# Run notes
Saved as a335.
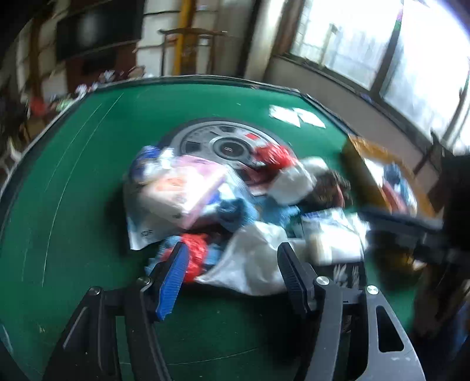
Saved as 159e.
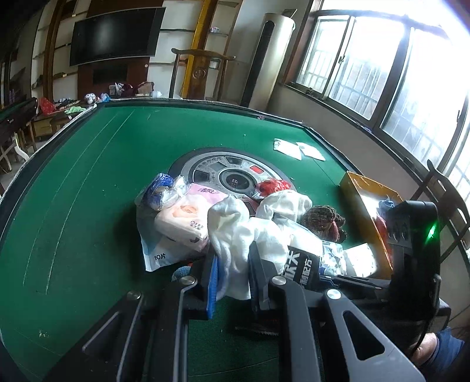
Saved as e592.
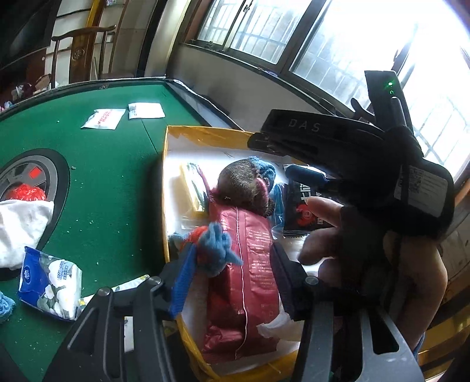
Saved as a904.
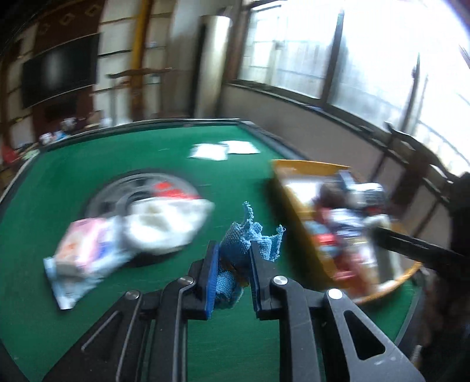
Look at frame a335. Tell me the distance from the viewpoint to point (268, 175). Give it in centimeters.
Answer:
About 24.5 cm.
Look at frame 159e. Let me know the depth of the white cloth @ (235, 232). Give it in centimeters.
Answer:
Somewhere near 11.5 cm.
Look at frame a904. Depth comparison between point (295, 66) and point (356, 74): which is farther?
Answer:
My answer is point (295, 66).
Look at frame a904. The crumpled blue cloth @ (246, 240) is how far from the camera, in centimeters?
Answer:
Estimated at 11.3 cm.
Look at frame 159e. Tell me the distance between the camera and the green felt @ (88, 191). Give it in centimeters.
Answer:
Approximately 20.6 cm.
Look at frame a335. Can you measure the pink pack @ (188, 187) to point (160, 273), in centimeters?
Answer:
Close to 8.5 cm.
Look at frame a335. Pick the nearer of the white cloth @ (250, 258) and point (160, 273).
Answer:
Point (160, 273) is in front.
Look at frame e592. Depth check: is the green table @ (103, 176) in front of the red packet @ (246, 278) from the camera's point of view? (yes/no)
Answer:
No.
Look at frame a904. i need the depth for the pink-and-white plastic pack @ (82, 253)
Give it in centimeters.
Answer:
It's 14.6 cm away.
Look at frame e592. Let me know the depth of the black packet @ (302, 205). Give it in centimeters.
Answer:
21.0 cm.
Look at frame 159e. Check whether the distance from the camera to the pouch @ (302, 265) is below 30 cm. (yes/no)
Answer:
Yes.
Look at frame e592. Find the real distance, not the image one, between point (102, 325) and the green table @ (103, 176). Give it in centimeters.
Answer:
21.4 cm or so.
